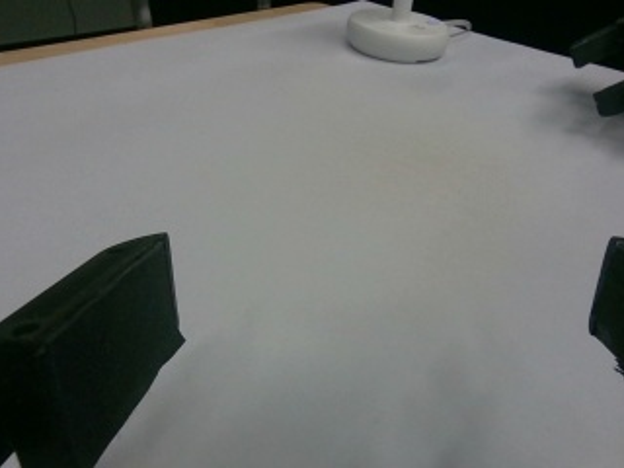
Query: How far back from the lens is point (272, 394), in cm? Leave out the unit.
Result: 15.8
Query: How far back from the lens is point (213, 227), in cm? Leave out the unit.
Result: 23.0
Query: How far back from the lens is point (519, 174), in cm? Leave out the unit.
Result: 28.9
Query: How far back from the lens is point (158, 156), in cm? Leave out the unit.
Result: 28.1
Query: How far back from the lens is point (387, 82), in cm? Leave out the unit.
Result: 40.6
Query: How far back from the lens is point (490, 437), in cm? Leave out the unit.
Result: 14.8
